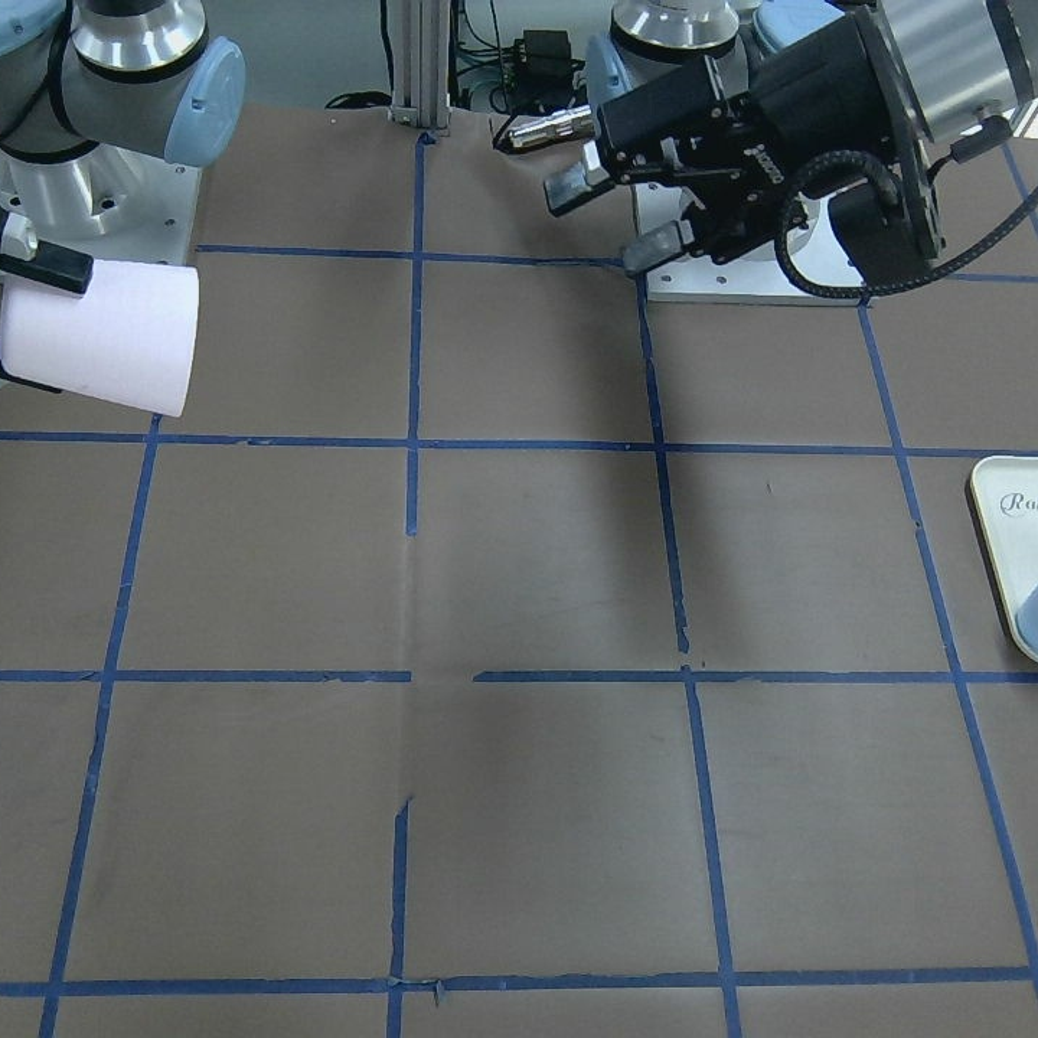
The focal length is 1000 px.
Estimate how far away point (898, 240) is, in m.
0.454
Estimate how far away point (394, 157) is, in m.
1.158
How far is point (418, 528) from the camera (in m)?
0.919
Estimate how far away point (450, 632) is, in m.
0.871
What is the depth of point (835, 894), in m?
0.776
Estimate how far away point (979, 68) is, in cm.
44.3
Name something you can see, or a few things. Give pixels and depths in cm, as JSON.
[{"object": "aluminium frame post", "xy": [421, 28], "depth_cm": 109.0}, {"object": "cream plastic tray", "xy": [1032, 513], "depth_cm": 95.9}]
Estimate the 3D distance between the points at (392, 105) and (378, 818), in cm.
81.1
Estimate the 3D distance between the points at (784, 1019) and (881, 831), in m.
0.168
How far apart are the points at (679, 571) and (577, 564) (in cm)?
9.4
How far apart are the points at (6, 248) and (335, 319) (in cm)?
60.2
